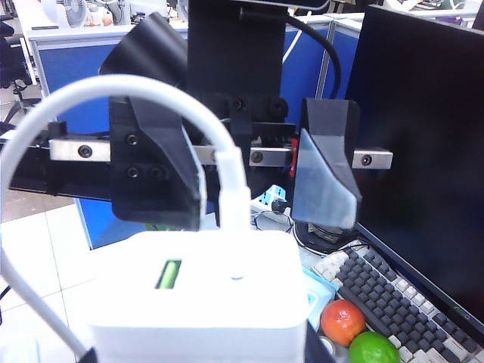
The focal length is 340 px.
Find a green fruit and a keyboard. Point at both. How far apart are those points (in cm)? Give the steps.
Green fruit: at (370, 347), depth ≈ 56.5 cm
Keyboard: at (398, 313), depth ≈ 65.1 cm
Offset across the image ≈ 8.6 cm
Depth offset = 65.1 - 56.5 = 8.6 cm
Straight-line distance = √(offset across the image² + depth offset²) = √(8.6² + 8.6²) = 12.2 cm
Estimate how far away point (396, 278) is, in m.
0.71
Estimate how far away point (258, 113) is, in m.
0.20
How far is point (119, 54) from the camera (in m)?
0.23
